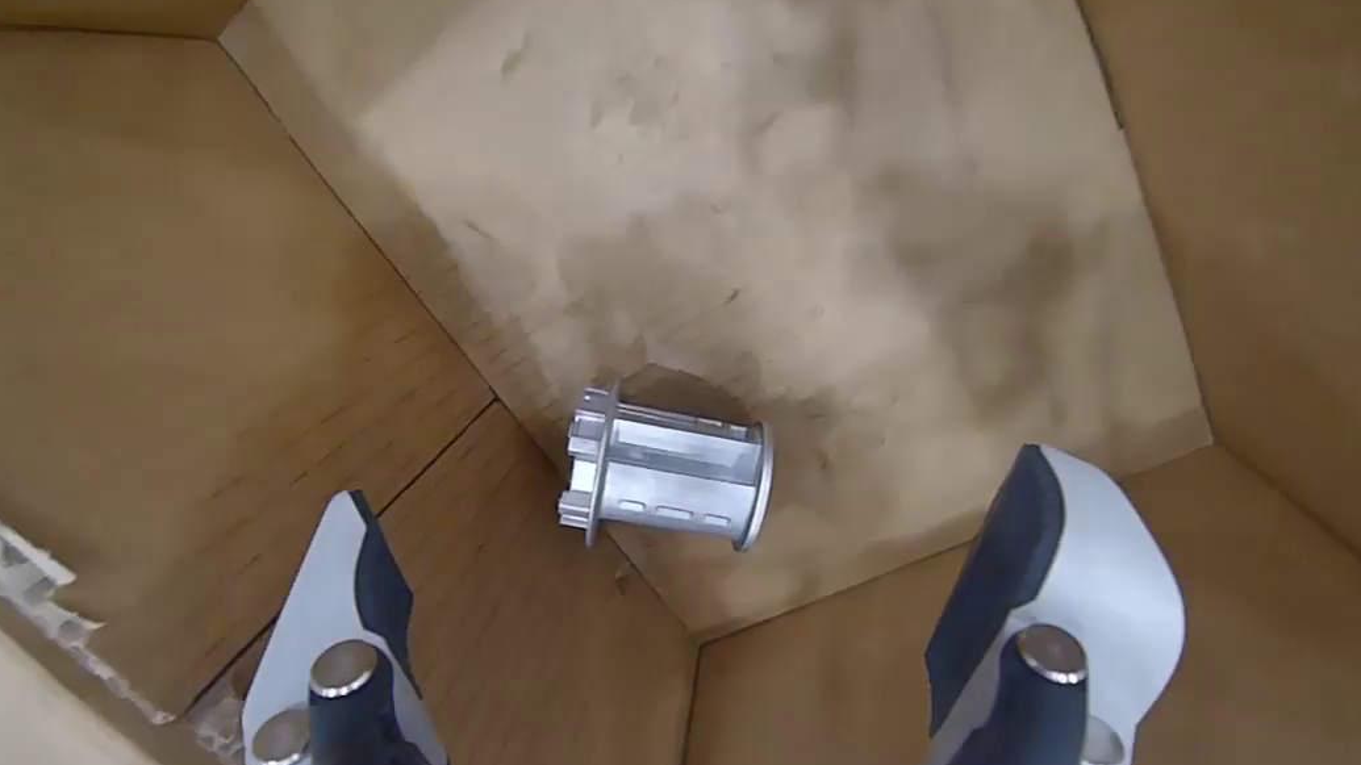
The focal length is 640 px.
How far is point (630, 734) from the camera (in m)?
0.221
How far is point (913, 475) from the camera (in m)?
0.242
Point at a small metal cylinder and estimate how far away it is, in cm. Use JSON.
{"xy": [652, 468], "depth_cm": 20.7}
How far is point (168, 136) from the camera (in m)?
0.162
